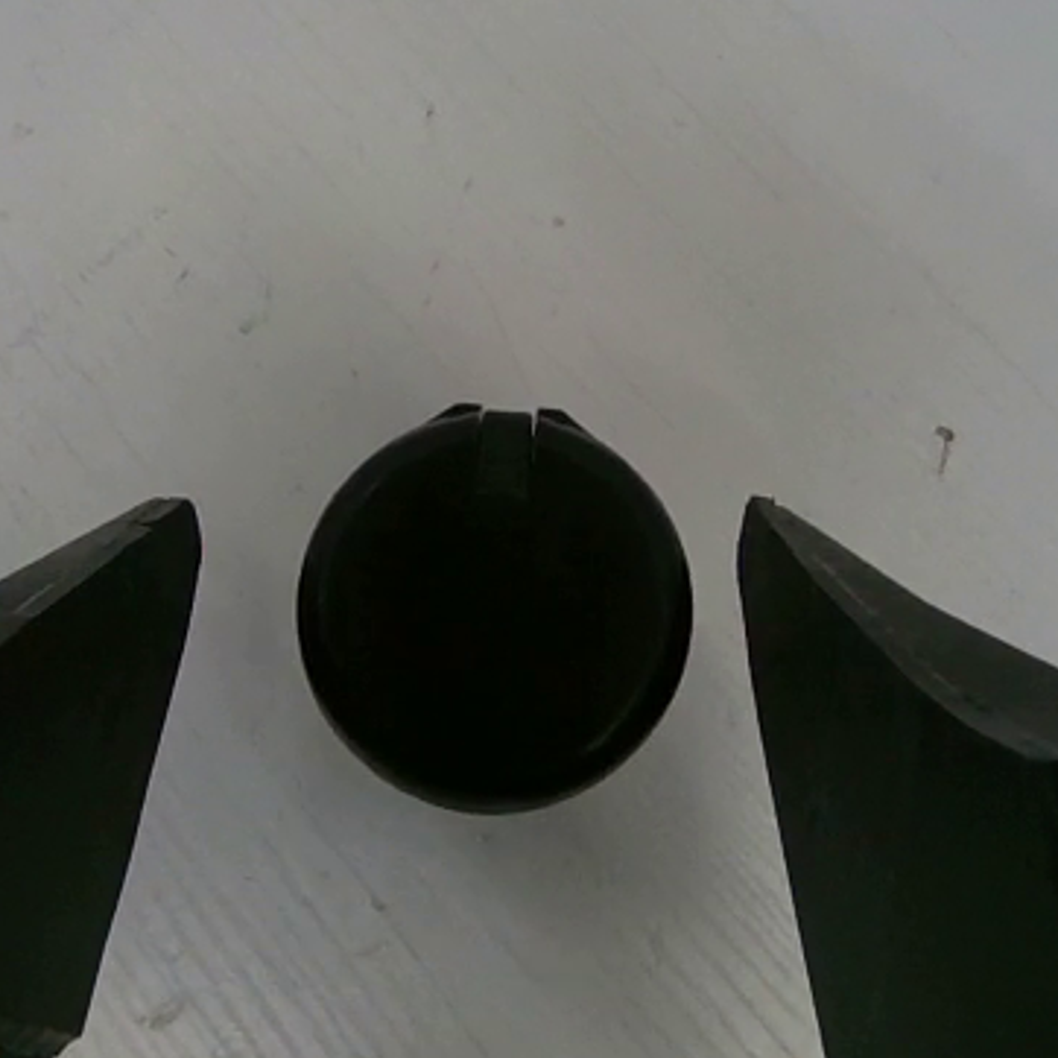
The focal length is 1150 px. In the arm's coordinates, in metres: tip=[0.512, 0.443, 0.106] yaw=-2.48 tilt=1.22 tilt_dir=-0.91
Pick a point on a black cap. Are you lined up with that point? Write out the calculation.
Black cap: at (492, 615)
Where the gripper would land if lowered vertically: (463, 533)
Offset right in the image ≈ 0.004 m
Offset up in the image ≈ -0.016 m
Image right, in the arm's axes = (cos(yaw), sin(yaw)) = (cos(-2.48), sin(-2.48)) = (-0.789, -0.614)
Image up, in the arm's axes = (-sin(yaw), cos(yaw)) = (0.614, -0.789)
Move = offset right × image right + offset up × image up = 0.004 × (-0.789, -0.614) + (-0.016) × (0.614, -0.789) = (-0.013, 0.010) m
Target = tip + move = (0.512, 0.443) + (-0.013, 0.010) = (0.499, 0.453) m
Length of the move = √((-0.013)² + 0.010²) = 0.016 m
Lined up (within 0.02 m)? 0.016 < 0.02, so yes
